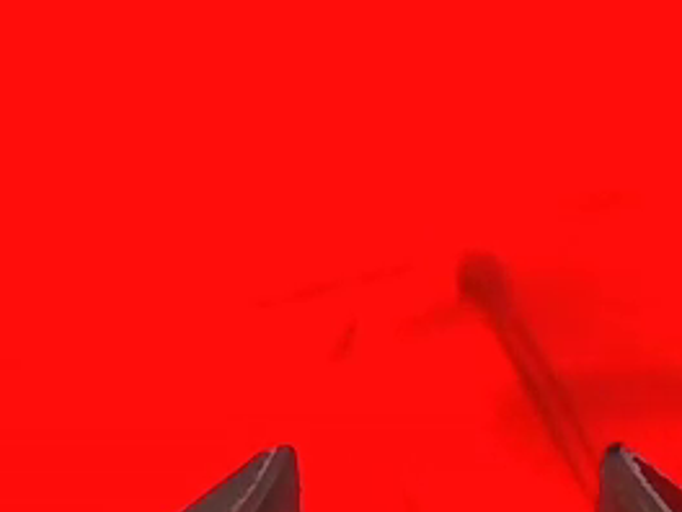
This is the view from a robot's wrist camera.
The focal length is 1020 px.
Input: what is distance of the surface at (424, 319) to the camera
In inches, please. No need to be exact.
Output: 8 inches
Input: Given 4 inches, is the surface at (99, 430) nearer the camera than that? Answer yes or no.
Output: no
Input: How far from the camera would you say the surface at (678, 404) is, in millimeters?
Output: 191 millimeters
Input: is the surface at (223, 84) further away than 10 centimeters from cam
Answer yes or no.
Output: yes
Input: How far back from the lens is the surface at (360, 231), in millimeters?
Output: 201 millimeters
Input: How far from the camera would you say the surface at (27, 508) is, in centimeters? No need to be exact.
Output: 24 centimeters
